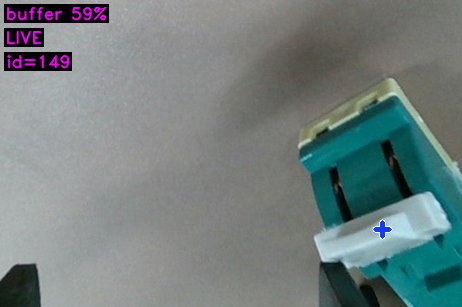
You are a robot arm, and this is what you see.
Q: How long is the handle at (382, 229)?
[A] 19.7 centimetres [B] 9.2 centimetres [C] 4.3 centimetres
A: C
